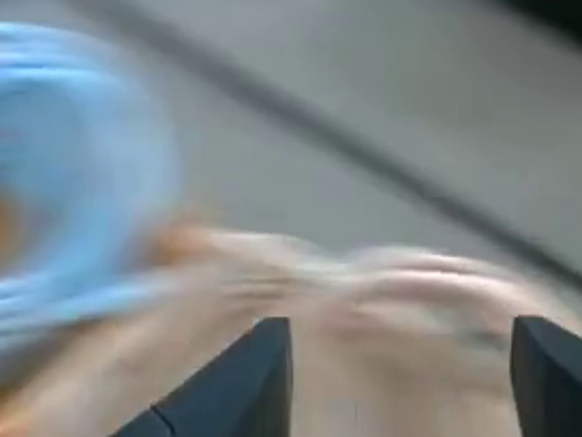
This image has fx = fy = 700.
Compare the depth of the spot at (508, 97) and the spot at (219, 174). Which is farther?

spot at (508, 97)

what is distance of the spot at (469, 37) to the camera
(in m) Just the number.

2.19

Let me check the distance from the spot at (521, 20) to the spot at (508, 97). (in m) Just the number.

0.41

What's the depth of the spot at (163, 91) in this frame in m? Just the number.

1.71

Give me the direct distance from the spot at (110, 313) to the spot at (300, 155). (in m) Just the number.

1.42

